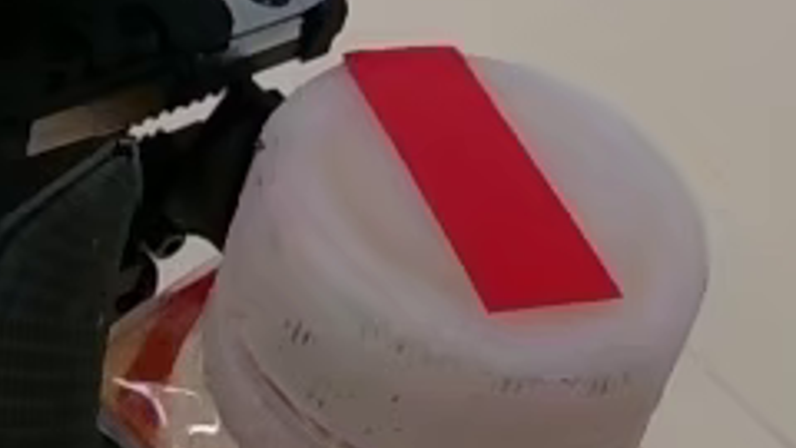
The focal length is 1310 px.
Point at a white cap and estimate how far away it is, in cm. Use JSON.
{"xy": [436, 426], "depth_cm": 10.0}
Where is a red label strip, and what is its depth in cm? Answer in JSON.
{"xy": [525, 253], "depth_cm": 10.5}
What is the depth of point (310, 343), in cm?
10.3
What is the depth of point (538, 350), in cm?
9.9
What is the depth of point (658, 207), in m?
0.113
